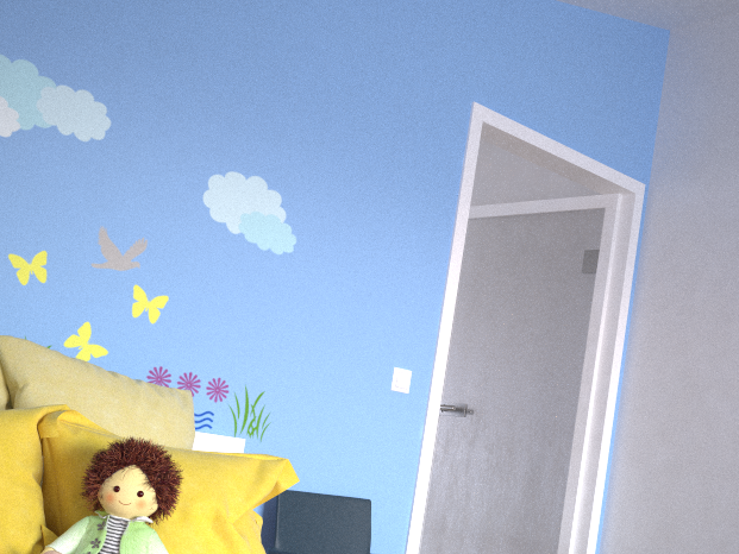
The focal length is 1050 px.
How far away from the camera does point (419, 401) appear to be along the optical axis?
144 inches

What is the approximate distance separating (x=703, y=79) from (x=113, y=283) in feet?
8.79

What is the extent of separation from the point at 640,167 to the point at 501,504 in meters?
1.57

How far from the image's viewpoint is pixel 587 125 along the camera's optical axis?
4.26 metres

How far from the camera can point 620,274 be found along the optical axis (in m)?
4.39

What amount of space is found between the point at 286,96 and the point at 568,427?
6.27 feet

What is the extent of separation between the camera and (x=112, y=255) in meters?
2.98

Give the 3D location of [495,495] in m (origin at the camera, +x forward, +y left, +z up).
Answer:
(4.58, -0.56, -0.97)

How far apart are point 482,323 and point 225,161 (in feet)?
6.53

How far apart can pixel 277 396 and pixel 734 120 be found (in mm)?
2233

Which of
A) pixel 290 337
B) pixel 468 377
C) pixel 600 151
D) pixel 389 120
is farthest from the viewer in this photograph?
pixel 468 377

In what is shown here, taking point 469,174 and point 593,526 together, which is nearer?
point 469,174

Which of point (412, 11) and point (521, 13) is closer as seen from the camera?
point (412, 11)

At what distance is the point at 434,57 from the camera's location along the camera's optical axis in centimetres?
376

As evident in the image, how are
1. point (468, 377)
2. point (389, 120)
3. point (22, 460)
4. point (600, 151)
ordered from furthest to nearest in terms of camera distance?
point (468, 377) → point (600, 151) → point (389, 120) → point (22, 460)

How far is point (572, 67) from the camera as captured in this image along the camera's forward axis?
4217 millimetres

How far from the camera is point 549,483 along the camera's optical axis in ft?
14.4

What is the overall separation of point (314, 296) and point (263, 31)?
0.82 m

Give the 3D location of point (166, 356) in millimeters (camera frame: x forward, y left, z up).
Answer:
(3065, 584, -230)

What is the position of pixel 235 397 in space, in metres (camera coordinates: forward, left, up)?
(3.20, 0.41, -0.37)

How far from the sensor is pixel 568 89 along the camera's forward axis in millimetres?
4193

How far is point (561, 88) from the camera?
417cm

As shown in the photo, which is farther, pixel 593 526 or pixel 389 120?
pixel 593 526
